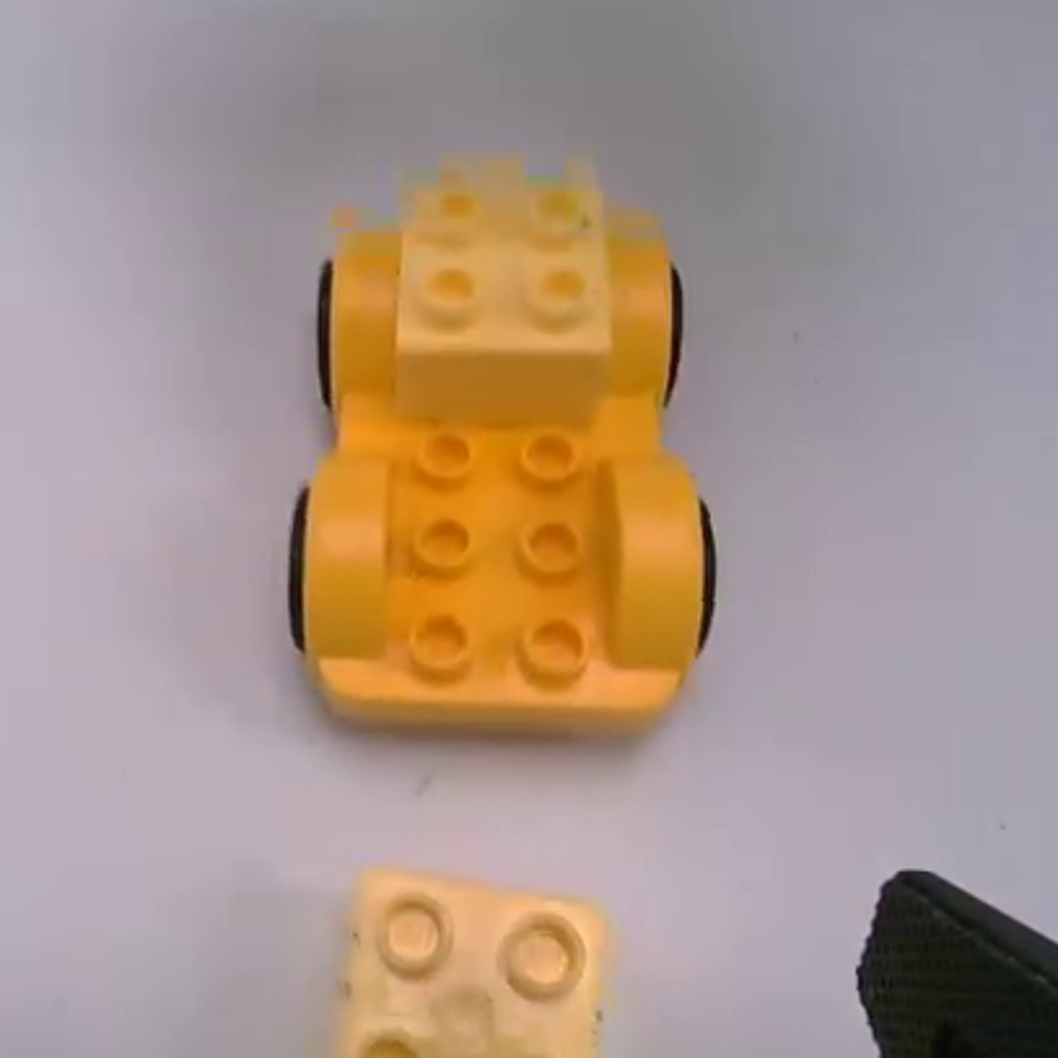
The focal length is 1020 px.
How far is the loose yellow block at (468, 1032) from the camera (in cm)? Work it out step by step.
Real size ≈ 3.2 cm
Endpoints: (337, 1025), (601, 1040)
Apparent size = √((601 − 337)² + (1040 − 1025)²) = 264 px
Depth = focal length × real size / apparent size = 1020 × 3.2 / 264 = 12.4 cm
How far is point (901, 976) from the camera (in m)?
0.089
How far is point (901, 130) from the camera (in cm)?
22.4
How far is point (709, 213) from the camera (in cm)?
21.3
